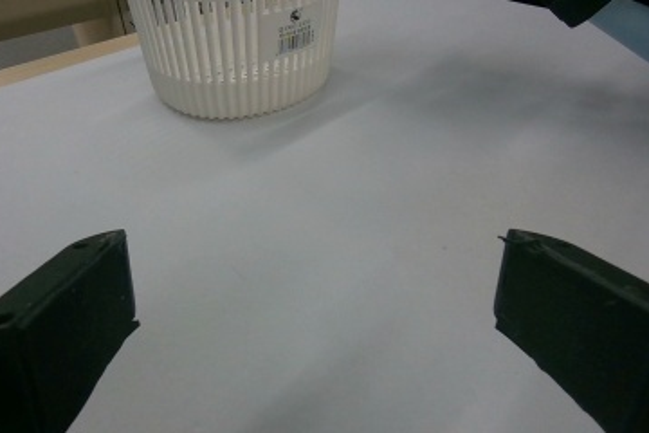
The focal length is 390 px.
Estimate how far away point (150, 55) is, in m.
0.28
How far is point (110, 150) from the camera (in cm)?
26.8
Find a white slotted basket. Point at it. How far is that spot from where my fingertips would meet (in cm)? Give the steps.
Where the fingertips would meet: pixel (316, 242), depth ≈ 11.4 cm
White slotted basket: pixel (237, 53), depth ≈ 25.7 cm
Forward = object depth − fingertip depth = 25.7 − 11.4 = 14.3 cm
Right of the fingertips ≈ -4.0 cm
Down from the fingertips ≈ -11.5 cm
Distance = √(forward² + right² + down²) = √(14.3² + (-4.0)² + (-11.5)²) = 18.8 cm
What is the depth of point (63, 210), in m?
0.22
